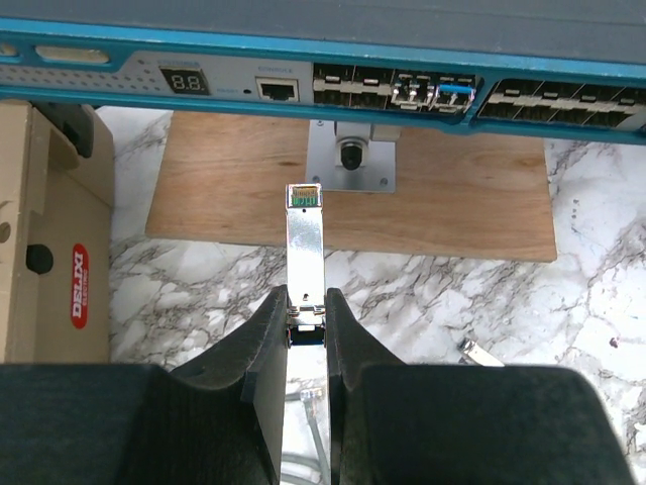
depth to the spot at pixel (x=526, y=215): 16.7 inches.
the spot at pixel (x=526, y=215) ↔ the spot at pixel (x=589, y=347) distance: 5.7 inches.
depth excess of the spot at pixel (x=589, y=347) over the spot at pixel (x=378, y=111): 8.9 inches.
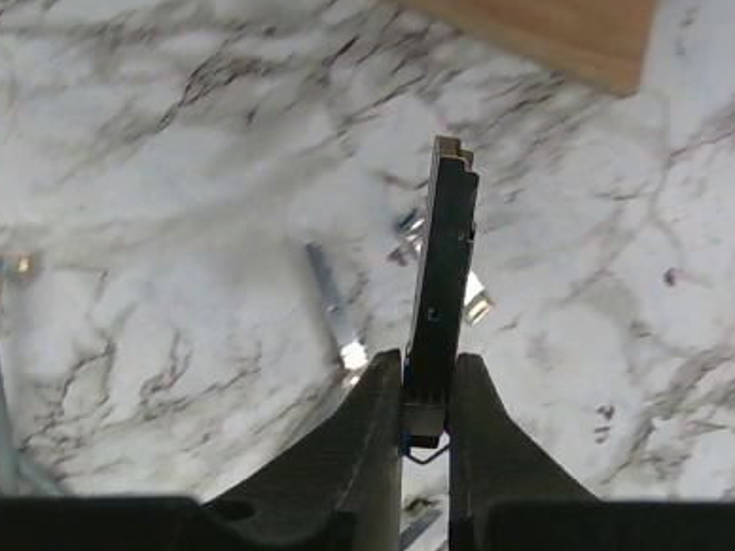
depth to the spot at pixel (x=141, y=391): 11.8 inches.
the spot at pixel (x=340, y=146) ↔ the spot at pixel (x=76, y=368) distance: 5.3 inches.
